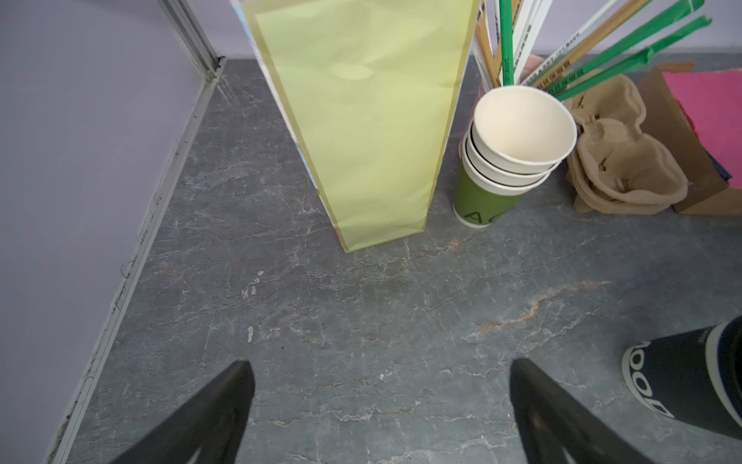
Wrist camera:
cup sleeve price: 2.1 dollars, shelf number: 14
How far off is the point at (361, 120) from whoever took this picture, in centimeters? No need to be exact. 17
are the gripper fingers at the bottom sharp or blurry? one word blurry
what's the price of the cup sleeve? 2.1 dollars
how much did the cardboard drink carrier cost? can't tell from the photo
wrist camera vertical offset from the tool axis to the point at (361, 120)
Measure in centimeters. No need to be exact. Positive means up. 7
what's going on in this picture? a gripper is held over a dark grey marbled countertop with stacked paper cups, straws or stirrers, a cardboard drink carrier and a tall pale yellow-green paper item on it.
